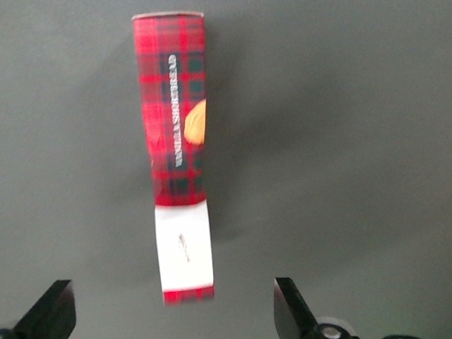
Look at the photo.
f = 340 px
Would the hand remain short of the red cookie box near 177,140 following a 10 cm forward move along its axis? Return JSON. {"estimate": false}
